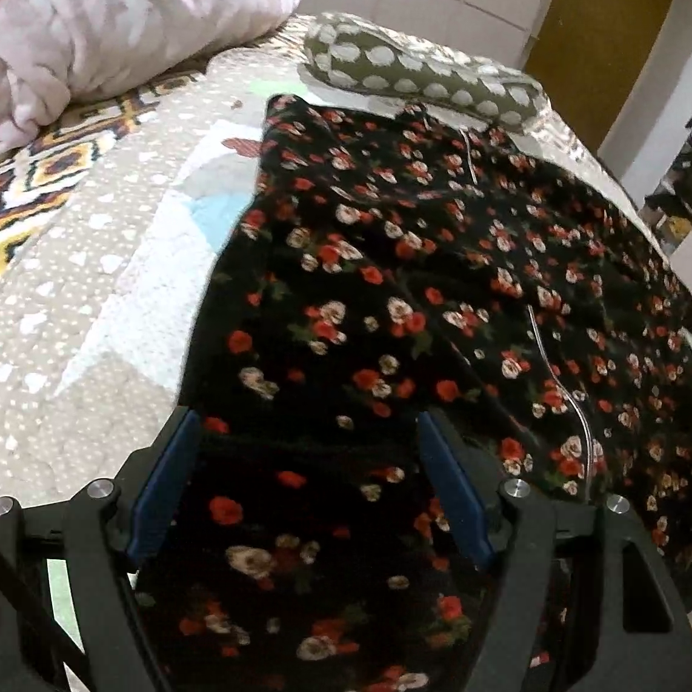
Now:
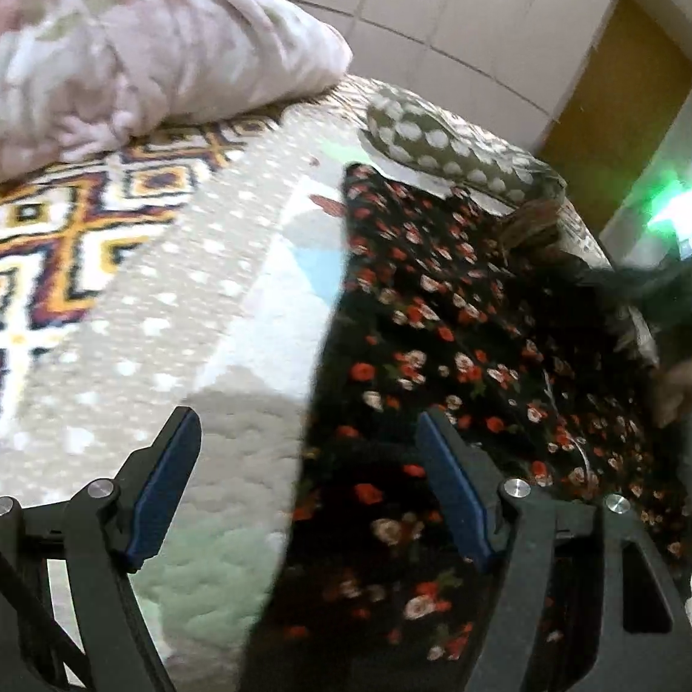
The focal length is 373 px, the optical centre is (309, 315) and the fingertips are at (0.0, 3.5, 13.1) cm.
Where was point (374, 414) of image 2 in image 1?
[260, 399]
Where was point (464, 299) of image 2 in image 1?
[401, 227]
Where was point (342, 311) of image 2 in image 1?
[219, 267]
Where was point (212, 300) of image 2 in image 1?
[91, 281]
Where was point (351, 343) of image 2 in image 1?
[232, 305]
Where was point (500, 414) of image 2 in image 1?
[455, 376]
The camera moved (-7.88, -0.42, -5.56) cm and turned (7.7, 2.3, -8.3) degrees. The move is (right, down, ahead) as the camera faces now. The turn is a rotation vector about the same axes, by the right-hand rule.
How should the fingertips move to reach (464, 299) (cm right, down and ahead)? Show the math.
In image 1: (401, 227)
Lens distortion: too large to triangulate
Estimated depth ≈ 32.4 cm
Right of the camera ≈ 14.3 cm
Down from the camera ≈ -1.5 cm
From the fingertips = (right, down, depth) - fingertips = (14.3, -1.5, 32.4) - (0.0, 3.5, 13.1) = (14.3, -5.0, 19.3) cm
Between the fingers? no
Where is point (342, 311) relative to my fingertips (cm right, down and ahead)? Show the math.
In image 1: (219, 267)
Lens distortion: small
Corrected for the turn = (219, 267) rotated by (-7.7, -2.3, 8.3) degrees = (208, 303)
Parallax in x = 208 - 342 = -134 px
Pixels from centre = 208 - 309 = -101 px
Depth = (focal length × move right - pixels from centre × move ahead) / parallax = (373 × (-7.88) - (-101) × (-5.56)) / (-134) = (-2939.24 - 561.56) / (-134) = -3500.8 / (-134) = 26.1 cm
Right of the camera = (x - centre x) × depth / focal length = (342 - 309) × 26.1 / 373 = 2.3 cm
Down from the camera = (y - centre y) × depth / focal length = (311 - 315) × 26.1 / 373 = -0.3 cm
From the fingertips = (right, down, depth) - fingertips = (2.3, -0.3, 26.1) - (0.0, 3.5, 13.1) = (2.3, -3.8, 13.0) cm
Between the fingers? no
